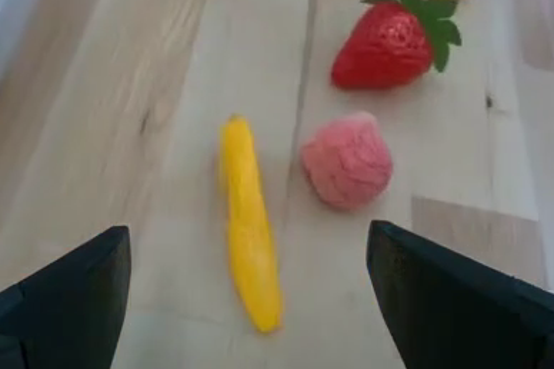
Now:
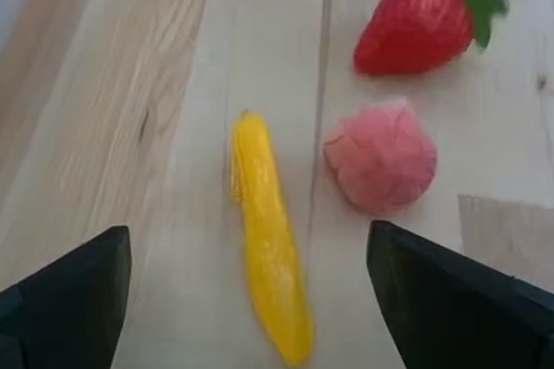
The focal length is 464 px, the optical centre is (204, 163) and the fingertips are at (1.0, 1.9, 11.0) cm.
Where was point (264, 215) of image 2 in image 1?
[246, 207]
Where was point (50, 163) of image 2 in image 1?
[61, 151]
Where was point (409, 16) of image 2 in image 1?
[378, 41]
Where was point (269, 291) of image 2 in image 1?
[247, 271]
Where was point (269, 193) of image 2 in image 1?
[251, 188]
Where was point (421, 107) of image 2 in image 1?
[385, 120]
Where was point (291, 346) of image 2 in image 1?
[265, 318]
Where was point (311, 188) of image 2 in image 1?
[288, 185]
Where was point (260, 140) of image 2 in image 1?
[245, 142]
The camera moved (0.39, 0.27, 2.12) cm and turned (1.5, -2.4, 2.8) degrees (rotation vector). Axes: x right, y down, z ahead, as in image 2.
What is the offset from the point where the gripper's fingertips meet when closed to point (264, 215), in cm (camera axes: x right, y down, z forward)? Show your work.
In image 1: (246, 207)
Lens distortion: small
With the camera's turn undone = (246, 207) rotated by (-1.5, 2.4, -2.8) degrees = (268, 217)
Shift in x = 268 - 264 = 4 px, too small to triangulate
Estimated depth ≈ 12.2 cm
Right of the camera = (x - centre x) × depth / focal length = (264 - 204) × 12.2 / 464 = 1.6 cm
Down from the camera = (y - centre y) × depth / focal length = (215 - 163) × 12.2 / 464 = 1.4 cm
From the fingertips = (right, down, depth) - fingertips = (1.6, 1.4, 12.2) - (1.0, 1.9, 11.0) = (0.6, -0.5, 1.2) cm
Would closing now pinch that exact spot? maybe
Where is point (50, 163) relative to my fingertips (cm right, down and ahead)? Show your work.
In image 1: (61, 151)
Lens distortion: small
With the camera's turn undone = (61, 151) rotated by (-1.5, 2.4, -2.8) degrees = (82, 170)
Shift in x = 82 - 50 = 32 px
Pixels from centre = 82 - 204 = -122 px
Depth = (focal length × move right - pixels from centre × move ahead) / shift = (464 × 0.39 - (-122) × 2.12) / 32 = (180.96 - (-258.64)) / 32 = 439.6 / 32 = 13.7 cm
Right of the camera = (x - centre x) × depth / focal length = (50 - 204) × 13.7 / 464 = -4.5 cm
Down from the camera = (y - centre y) × depth / focal length = (163 - 163) × 13.7 / 464 = 0.0 cm
From the fingertips = (right, down, depth) - fingertips = (-4.5, 0.0, 13.7) - (1.0, 1.9, 11.0) = (-5.5, -1.9, 2.7) cm
Would closing now pinch that exact spot? no
